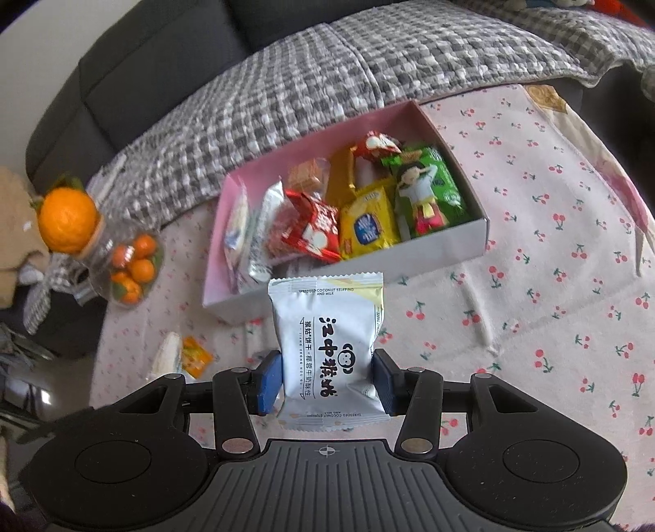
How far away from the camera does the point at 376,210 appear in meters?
0.254

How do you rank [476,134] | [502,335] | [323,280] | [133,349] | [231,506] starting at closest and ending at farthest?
[231,506], [323,280], [502,335], [476,134], [133,349]

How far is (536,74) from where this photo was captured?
26.1 cm

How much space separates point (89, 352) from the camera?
0.946m

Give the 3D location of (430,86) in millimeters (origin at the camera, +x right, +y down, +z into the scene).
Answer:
(127, -243, 308)

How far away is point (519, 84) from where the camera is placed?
0.921 ft

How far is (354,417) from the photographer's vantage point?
13.0 centimetres

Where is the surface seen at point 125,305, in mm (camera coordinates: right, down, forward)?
(-319, 35, 404)

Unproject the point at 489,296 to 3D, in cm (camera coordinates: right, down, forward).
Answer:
(12.1, 1.0, 20.8)

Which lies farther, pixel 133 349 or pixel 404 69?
pixel 133 349

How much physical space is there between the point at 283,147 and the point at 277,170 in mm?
34

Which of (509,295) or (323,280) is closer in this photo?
(323,280)

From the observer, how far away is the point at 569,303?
0.575 feet

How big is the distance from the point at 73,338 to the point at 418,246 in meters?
1.198

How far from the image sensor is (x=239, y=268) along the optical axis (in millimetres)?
289

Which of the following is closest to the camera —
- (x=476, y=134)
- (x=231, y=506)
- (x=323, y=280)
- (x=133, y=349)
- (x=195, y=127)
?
(x=231, y=506)

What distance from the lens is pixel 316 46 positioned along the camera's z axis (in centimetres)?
46.5

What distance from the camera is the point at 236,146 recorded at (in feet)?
1.243

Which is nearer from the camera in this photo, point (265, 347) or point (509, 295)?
point (509, 295)

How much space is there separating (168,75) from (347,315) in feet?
3.008

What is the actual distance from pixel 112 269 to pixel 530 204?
0.528 meters

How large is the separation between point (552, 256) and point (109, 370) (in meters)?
0.575

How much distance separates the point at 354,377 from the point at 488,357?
0.387 ft
